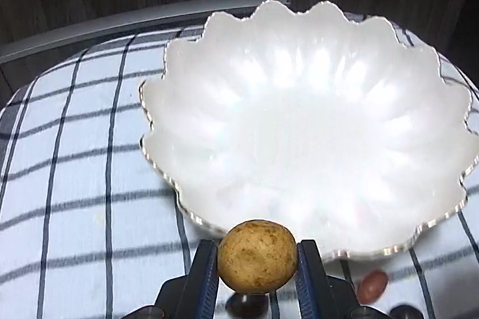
### please estimate depth for the checked cloth
Round it. Reply in plain English.
That's 12 in.

### Planning a pinch grasp on the speckled yellow-brown fruit at (257, 256): how wide is it? Round it. Reply in plain English.
Approximately 1 in.

### which one is more distant the white scalloped bowl or the reddish fruit at (374, 283)
Reply in plain English.
The white scalloped bowl is further away.

